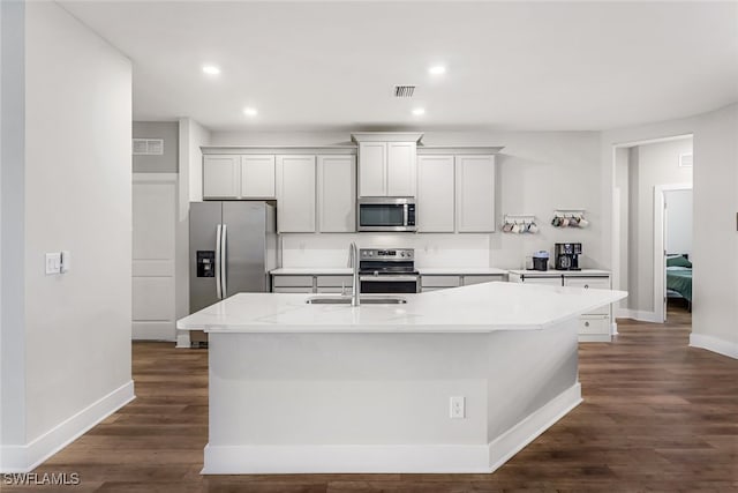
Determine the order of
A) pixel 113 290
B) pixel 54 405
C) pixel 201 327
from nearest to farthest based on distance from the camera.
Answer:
pixel 201 327, pixel 54 405, pixel 113 290

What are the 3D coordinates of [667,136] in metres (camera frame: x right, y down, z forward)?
(3.54, -1.30, 5.78)

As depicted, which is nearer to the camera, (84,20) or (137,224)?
(84,20)

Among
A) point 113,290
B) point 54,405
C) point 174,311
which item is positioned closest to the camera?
point 54,405

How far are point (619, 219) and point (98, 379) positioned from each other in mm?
6973

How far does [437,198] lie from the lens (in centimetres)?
597

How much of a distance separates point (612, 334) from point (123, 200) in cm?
559

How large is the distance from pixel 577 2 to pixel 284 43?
1893 millimetres

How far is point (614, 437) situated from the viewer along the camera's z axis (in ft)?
10.0

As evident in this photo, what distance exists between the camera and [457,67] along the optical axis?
3.88 meters

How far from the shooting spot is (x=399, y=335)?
2.59 m

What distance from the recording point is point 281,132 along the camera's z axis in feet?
20.2

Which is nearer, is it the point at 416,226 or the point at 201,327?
the point at 201,327

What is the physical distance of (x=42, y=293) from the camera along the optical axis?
107 inches

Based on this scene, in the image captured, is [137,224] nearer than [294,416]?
No

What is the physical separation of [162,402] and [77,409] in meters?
0.70

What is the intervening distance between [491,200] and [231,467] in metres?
4.43

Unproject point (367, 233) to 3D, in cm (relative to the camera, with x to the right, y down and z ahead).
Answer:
(-2, -16, 620)

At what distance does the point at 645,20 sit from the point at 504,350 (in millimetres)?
2239

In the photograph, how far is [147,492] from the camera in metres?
2.39

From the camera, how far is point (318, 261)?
626cm

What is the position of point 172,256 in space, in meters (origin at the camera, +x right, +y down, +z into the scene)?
(-2.35, 0.12, 5.82)

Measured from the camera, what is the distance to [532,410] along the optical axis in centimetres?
307
